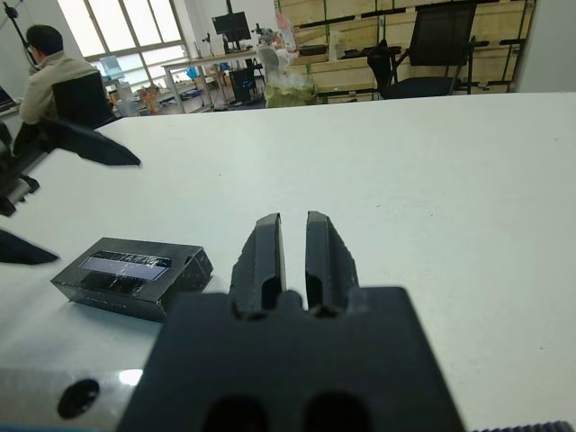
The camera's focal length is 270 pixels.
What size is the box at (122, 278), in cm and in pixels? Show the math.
True size ≈ 12.3 cm
Opposite edges: (59, 272), (205, 286)
Apparent size = √((205 − 59)² + (286 − 272)²) = 147 px
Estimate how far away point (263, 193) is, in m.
0.322
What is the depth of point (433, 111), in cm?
49.4
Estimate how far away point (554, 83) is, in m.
1.876
